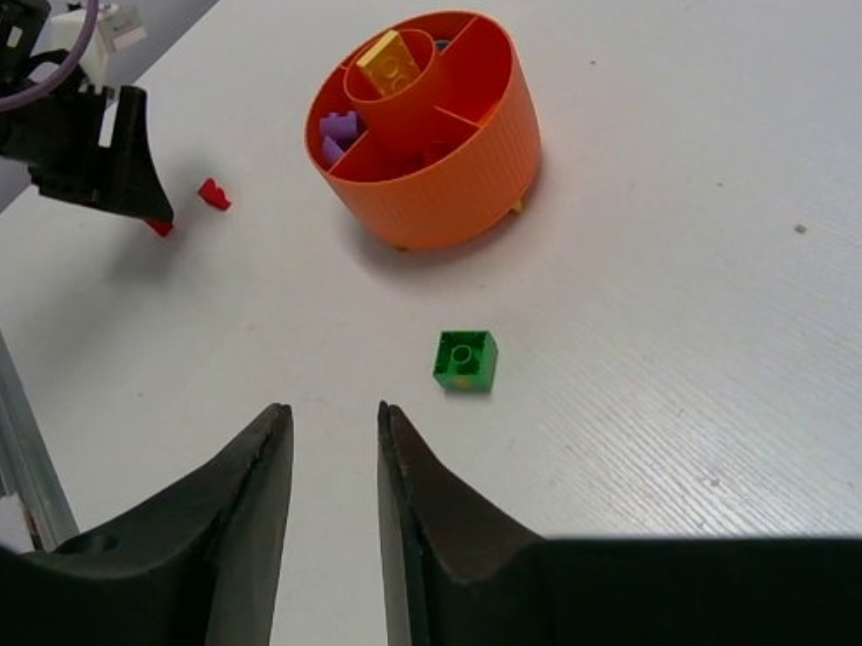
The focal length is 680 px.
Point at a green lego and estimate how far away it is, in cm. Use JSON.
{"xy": [470, 351], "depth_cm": 42.1}
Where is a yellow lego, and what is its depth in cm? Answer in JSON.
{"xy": [388, 63], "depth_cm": 43.8}
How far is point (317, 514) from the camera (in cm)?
43.8
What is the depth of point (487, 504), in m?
0.090
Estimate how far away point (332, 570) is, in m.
0.416
